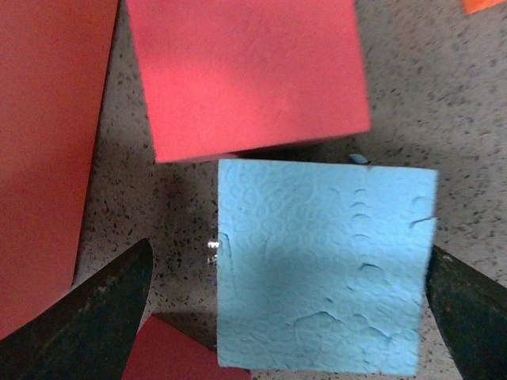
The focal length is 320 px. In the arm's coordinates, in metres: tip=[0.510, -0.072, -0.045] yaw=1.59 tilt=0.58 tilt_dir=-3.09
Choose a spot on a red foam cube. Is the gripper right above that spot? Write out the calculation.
Red foam cube: pixel (242, 75)
Going straight down, the gripper lands at: (285, 251)
Gap right in the picture ~ -0.013 m
Gap up in the picture ~ 0.046 m
Picture right, in the arm's axes = (cos(yaw), sin(yaw)) = (cos(1.59), sin(1.59)) = (-0.019, 1.000)
Picture up, in the arm's axes = (-sin(yaw), cos(yaw)) = (-1.000, -0.019)
Move = gap right * picture right + gap up * picture up = -0.013 * (-0.019, 1.000) + 0.046 * (-1.000, -0.019) = (-0.046, -0.014) m
Target = tip + move = (0.510, -0.072) + (-0.046, -0.014) = (0.464, -0.086) m
Distance to move = sqrt((-0.046)**2 + (-0.014)**2) = 0.048 m
Lined up (within 0.02 m)? 0.048 >= 0.02, so no
